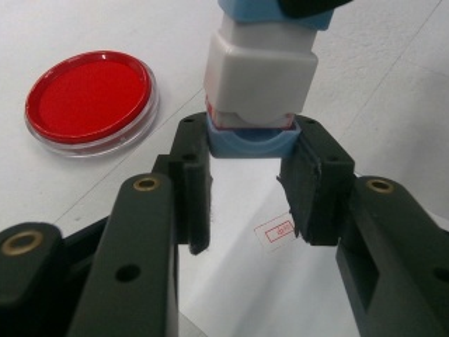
Width-wise, the round red shallow dish comes in at 7.4 centimeters.
In this image, the depth of the round red shallow dish is roughly 18.5 centimeters.
